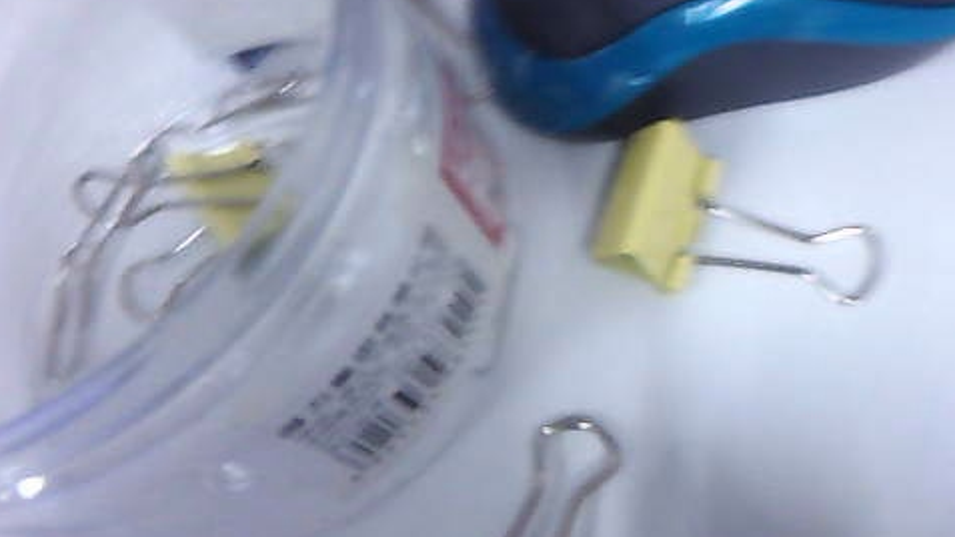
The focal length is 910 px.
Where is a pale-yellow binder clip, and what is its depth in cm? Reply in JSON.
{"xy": [663, 197], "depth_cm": 15.4}
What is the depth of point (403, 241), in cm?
12.1
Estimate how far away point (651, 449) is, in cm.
15.1
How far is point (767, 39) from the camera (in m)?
0.149
